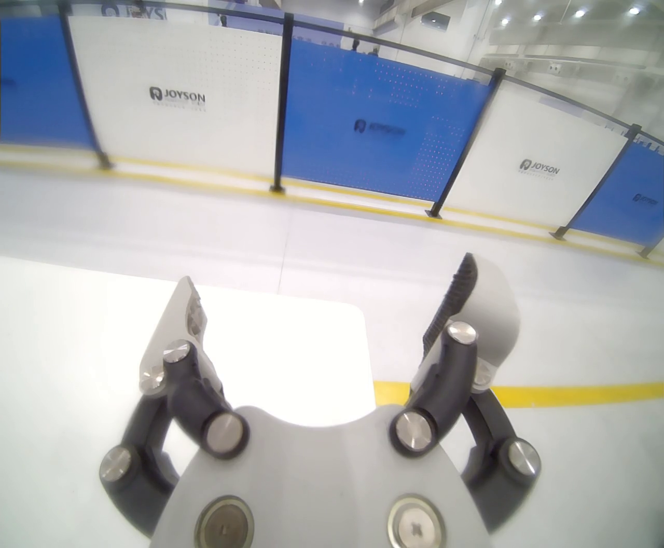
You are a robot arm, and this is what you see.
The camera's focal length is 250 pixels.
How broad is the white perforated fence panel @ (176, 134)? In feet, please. About 3.3 ft across.
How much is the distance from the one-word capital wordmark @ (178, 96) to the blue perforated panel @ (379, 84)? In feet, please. Roughly 4.7 ft.
